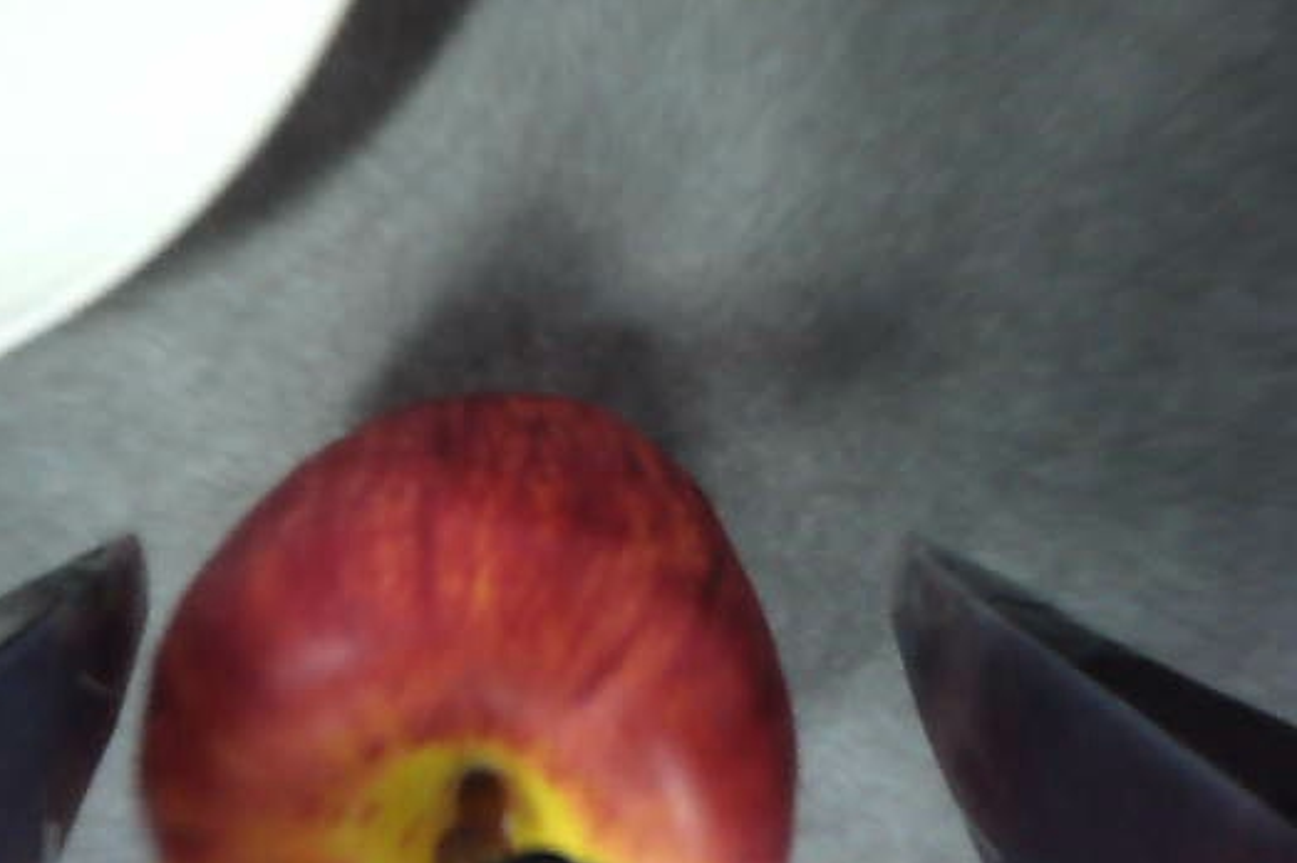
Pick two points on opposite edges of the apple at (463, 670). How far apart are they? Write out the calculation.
Real size ≈ 6.1 cm
Endpoints: (154, 670), (779, 670)
Size in the image = 779 − 154 = 625 px
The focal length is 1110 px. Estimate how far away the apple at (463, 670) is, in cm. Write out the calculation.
Depth = focal length × real size / size in the image = 1110 × 6.1 / 625 = 10.8 cm
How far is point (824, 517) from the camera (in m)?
0.163
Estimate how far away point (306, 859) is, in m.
0.100
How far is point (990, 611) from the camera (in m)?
0.112
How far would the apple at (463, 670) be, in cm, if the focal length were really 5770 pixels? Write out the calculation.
Depth = focal length × real size / size in the image = 5770 × 6.1 / 625 = 56.3 cm
